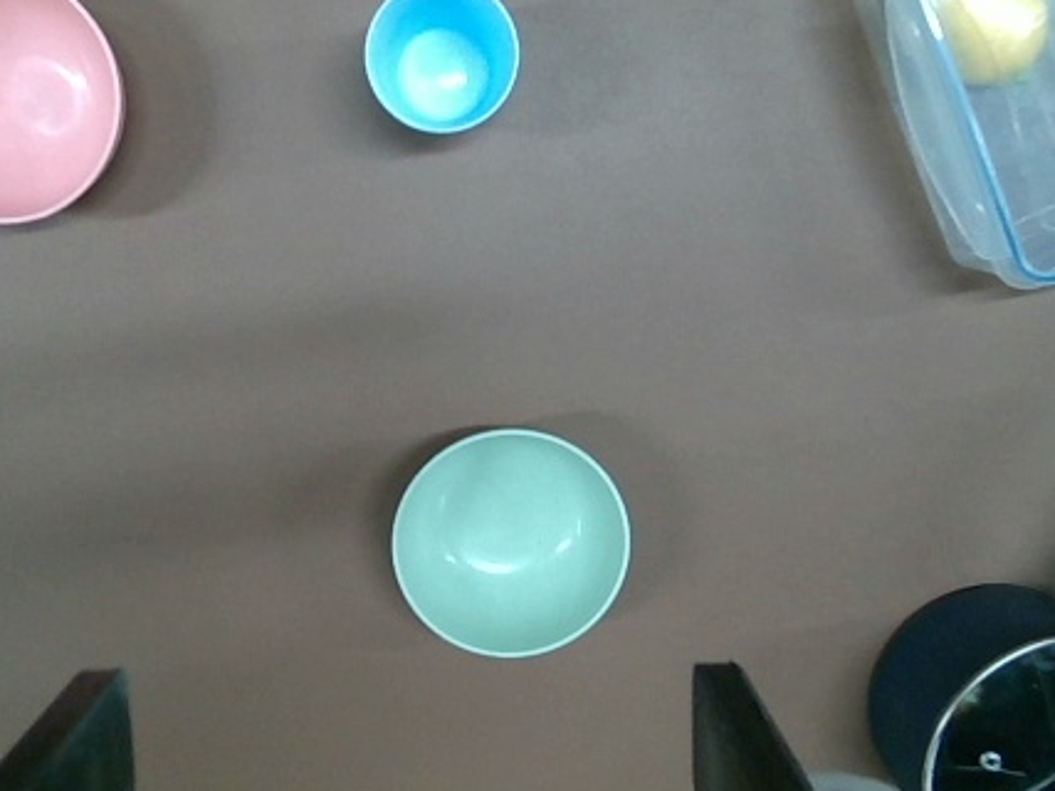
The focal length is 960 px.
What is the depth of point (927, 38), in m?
0.49
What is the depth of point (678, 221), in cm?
56.6
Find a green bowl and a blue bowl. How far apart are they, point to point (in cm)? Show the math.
Green bowl: pixel (512, 535), depth ≈ 58.7 cm
Blue bowl: pixel (441, 53), depth ≈ 54.0 cm
Gap across the image ≈ 28.5 cm
Depth gap = 58.7 - 54.0 = 4.7 cm
Straight-line distance = √(gap across the image² + depth gap²) = √(28.5² + 4.7²) = 28.9 cm
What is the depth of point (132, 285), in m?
0.56
